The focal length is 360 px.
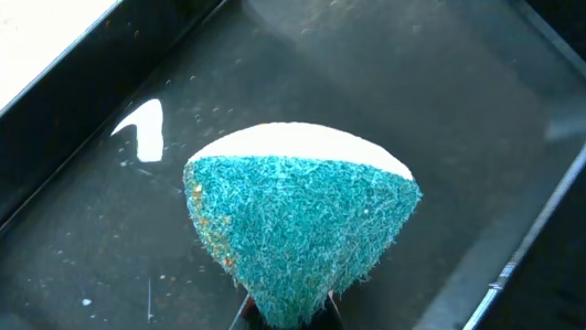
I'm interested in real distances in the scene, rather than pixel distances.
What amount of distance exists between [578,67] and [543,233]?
0.084 m

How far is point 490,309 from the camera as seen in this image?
15.5 cm

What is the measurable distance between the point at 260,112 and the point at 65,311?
10.5 cm

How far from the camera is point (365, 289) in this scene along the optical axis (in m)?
0.150

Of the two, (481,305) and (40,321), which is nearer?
(40,321)

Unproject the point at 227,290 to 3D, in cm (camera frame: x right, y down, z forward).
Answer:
(-2.6, 5.0, 14.0)

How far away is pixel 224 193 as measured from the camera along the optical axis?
0.071 m

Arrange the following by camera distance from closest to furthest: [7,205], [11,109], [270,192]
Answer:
[270,192]
[11,109]
[7,205]

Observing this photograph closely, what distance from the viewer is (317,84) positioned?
0.502 ft

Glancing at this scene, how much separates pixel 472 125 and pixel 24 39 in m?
0.189

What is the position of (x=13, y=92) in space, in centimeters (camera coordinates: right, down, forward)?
(-10.5, -2.7, 13.3)

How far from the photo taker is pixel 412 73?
161 mm

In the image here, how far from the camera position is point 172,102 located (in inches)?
5.58

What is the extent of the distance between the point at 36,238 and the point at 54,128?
0.146ft

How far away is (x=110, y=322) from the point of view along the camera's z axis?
0.430 feet

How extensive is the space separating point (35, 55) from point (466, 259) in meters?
0.196

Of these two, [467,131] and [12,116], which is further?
[467,131]

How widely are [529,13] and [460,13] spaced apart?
3.5cm

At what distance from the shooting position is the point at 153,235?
0.136 m

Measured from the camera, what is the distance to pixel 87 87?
115mm

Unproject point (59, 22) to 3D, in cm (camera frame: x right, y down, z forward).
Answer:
(-9.1, -5.5, 13.8)

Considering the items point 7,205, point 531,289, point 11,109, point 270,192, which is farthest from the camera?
point 531,289

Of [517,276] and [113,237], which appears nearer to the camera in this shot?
[113,237]
